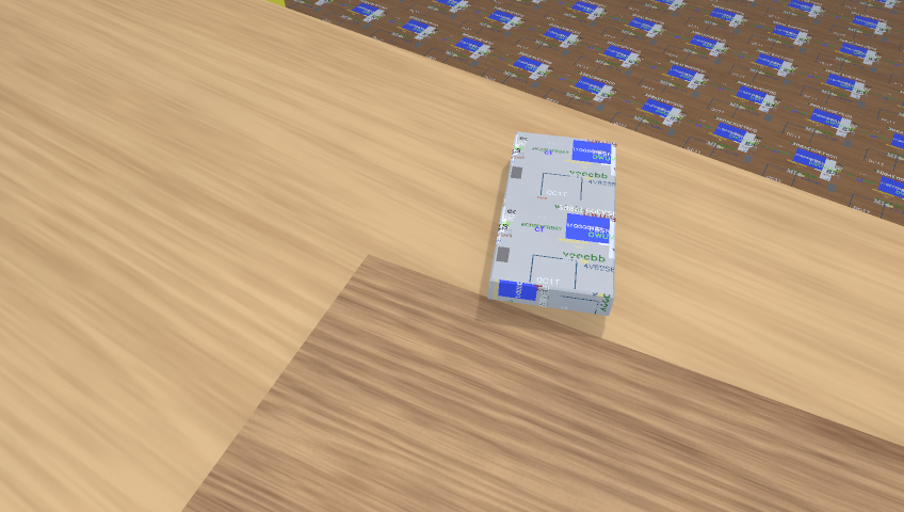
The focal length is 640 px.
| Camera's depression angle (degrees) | 49° |
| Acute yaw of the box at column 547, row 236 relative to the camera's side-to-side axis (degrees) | 80° |
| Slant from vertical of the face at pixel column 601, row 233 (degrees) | 90° |
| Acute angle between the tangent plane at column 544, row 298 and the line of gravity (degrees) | 0° |
